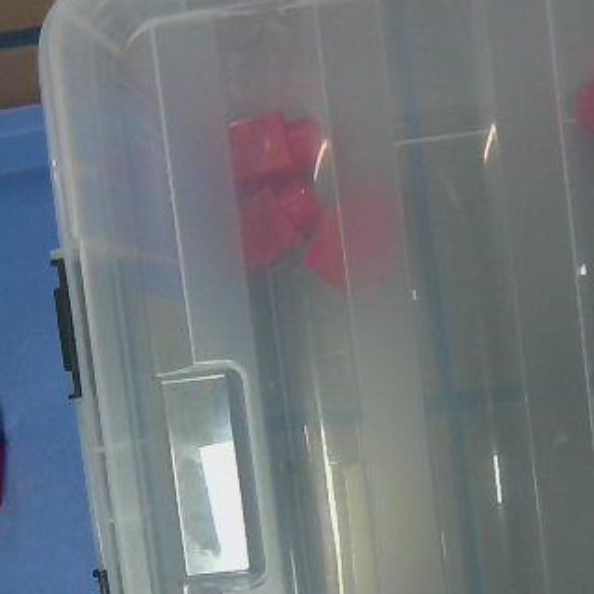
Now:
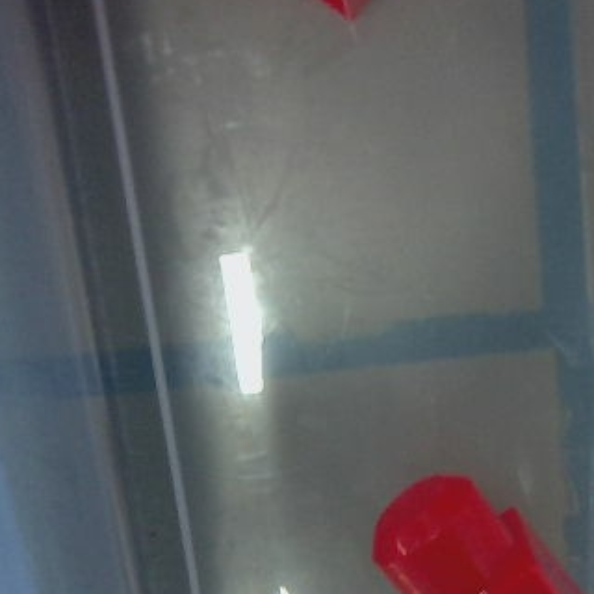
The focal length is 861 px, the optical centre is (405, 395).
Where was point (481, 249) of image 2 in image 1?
[410, 372]
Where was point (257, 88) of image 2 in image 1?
[324, 316]
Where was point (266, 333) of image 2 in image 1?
[327, 407]
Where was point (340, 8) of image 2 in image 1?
[352, 290]
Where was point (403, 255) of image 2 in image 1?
[380, 375]
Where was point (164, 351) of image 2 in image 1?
[288, 416]
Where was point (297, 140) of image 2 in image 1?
[339, 334]
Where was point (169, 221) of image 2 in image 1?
[291, 365]
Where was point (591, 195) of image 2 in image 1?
[452, 350]
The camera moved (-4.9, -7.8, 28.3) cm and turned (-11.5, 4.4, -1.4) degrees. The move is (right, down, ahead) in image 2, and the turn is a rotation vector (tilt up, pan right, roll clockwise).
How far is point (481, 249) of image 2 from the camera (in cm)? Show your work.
Same point in image 1: (410, 372)
Lens distortion: small
With the camera's turn undone = (410, 372) rotated by (11.5, -4.4, 1.4) degrees = (346, 195)
Shift in x = 346 - 481 = -135 px
Pixels from centre = 346 - 405 = -59 px
Depth = (focal length * move right - pixels from centre * move ahead) / shift = (861 * (-4.9) - (-59) * 28.3) / (-135) = (-4218.9 - (-1669.7)) / (-135) = -2549.2 / (-135) = 18.9 cm
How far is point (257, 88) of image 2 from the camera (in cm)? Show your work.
Same point in image 1: (324, 316)
Lens distortion: small
With the camera's turn undone = (324, 316) rotated by (11.5, -4.4, 1.4) degrees = (256, 131)
Shift in y = 131 - 88 = 43 px
Pixels from centre = 131 - 395 = -264 px
Depth = (focal length * move down - pixels from centre * move ahead) / shift = (861 * (-7.8) - (-264) * 28.3) / 43 = (-6715.8 - (-7471.2)) / 43 = 755.4 / 43 = 17.6 cm
